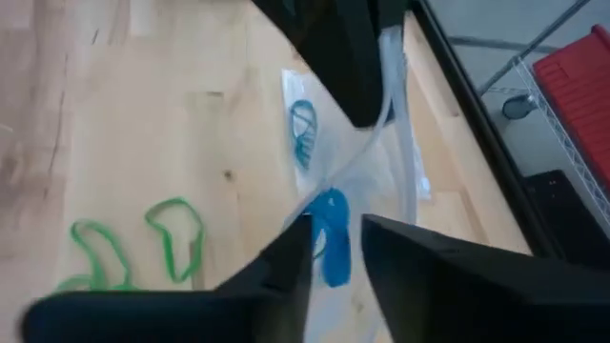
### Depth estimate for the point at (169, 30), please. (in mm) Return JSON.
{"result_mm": 345}

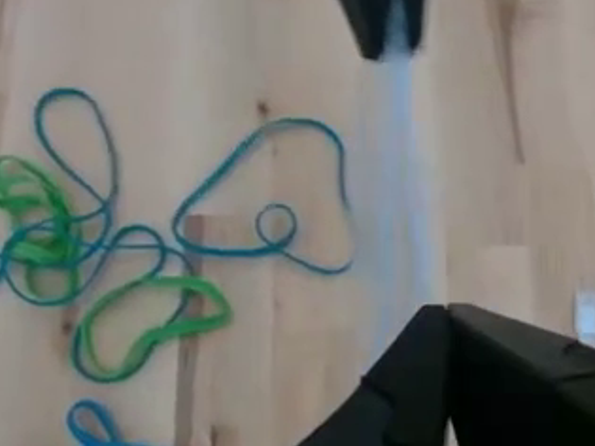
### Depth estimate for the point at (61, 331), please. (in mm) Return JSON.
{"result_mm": 298}

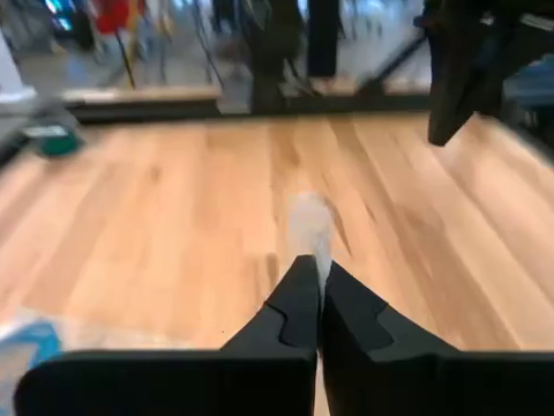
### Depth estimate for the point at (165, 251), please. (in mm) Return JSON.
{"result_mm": 361}

